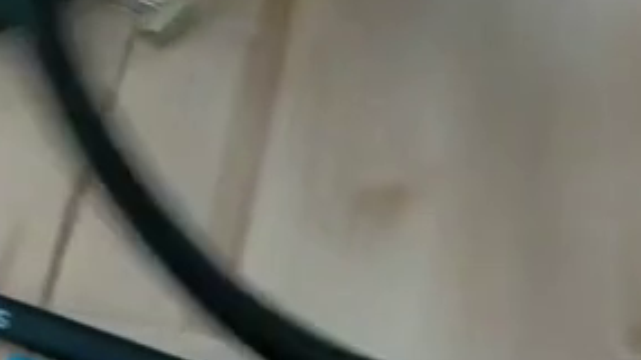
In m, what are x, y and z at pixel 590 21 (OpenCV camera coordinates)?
(0.074, -0.043, 0.220)

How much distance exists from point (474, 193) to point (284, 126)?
5.1cm

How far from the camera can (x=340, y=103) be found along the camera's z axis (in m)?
0.20

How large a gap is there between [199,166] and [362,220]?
0.04 m

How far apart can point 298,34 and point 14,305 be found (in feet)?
0.36

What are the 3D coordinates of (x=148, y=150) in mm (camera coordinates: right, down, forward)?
(-46, -8, 189)

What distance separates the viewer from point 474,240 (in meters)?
0.18

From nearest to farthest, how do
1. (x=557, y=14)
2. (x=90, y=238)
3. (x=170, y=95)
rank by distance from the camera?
(x=90, y=238) < (x=170, y=95) < (x=557, y=14)

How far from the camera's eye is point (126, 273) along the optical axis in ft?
0.56

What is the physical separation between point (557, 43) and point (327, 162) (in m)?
0.07

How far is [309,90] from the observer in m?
0.20

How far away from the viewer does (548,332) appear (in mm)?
168

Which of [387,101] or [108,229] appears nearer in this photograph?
[108,229]

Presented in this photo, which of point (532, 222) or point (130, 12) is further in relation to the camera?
point (130, 12)

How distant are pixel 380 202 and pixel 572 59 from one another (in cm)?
7.0

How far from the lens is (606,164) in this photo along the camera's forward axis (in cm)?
19.4

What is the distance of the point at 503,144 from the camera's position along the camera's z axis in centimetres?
19.6

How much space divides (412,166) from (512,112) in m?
0.03

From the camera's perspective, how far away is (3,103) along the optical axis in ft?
0.64

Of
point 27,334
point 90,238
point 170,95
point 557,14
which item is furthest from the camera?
point 557,14

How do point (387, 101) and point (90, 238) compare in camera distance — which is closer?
point (90, 238)

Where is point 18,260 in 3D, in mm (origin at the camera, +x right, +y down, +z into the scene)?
(-74, 19, 169)

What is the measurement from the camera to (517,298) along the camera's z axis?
172 millimetres
